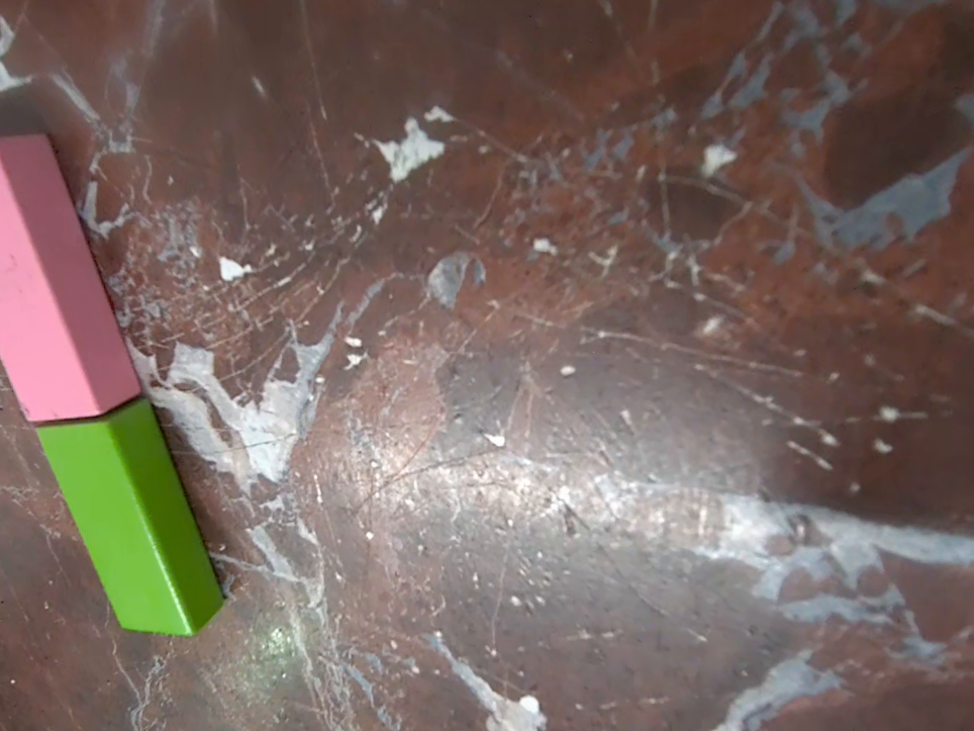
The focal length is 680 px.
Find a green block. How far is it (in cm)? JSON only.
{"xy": [110, 456], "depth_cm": 17.0}
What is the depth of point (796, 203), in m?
0.10
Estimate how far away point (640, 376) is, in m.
0.12
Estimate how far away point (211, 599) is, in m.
0.19
